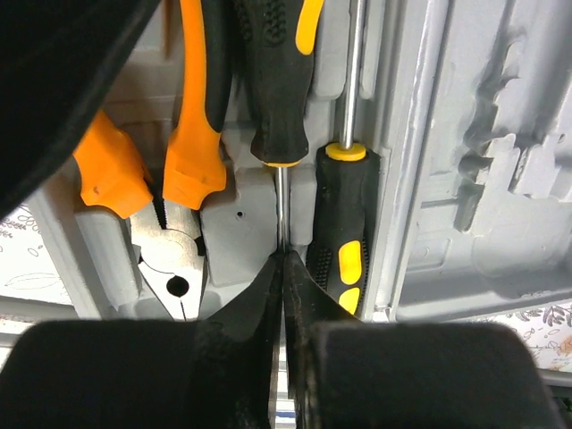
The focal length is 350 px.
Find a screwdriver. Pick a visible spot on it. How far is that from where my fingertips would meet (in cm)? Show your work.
Where the fingertips would meet: at (287, 262), depth ≈ 14.9 cm
Screwdriver: at (336, 259), depth ≈ 13.2 cm
Forward = object depth − fingertip depth = 13.2 − 14.9 = -1.7 cm
Right of the fingertips ≈ 1.8 cm
Down from the fingertips ≈ -0.3 cm
Straight-line distance = √(forward² + right² + down²) = √((-1.7)² + 1.8² + (-0.3)²) = 2.5 cm
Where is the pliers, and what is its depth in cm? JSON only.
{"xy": [118, 182], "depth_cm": 10.4}
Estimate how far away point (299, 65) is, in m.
0.086
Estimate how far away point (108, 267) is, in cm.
12.5
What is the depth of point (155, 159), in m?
0.112
